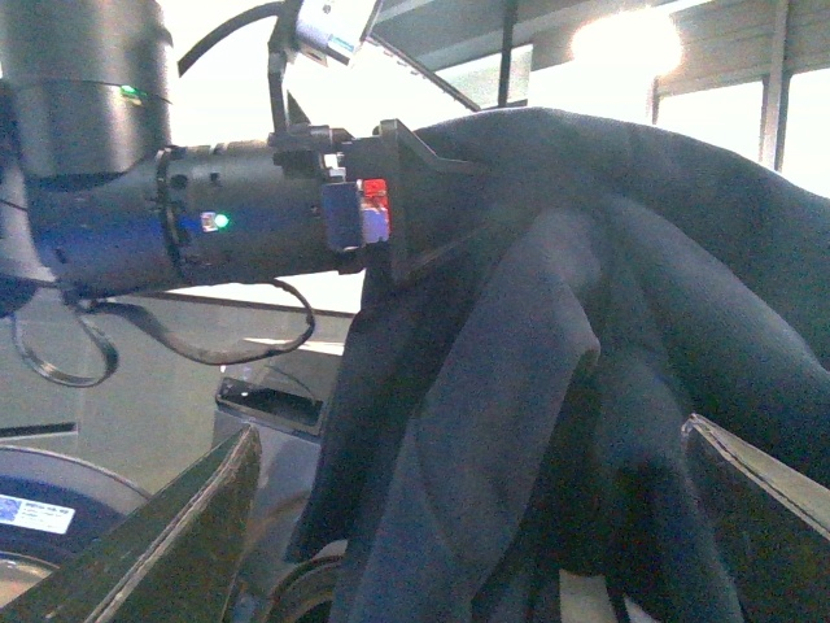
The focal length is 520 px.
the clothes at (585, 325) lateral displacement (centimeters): right 4.1
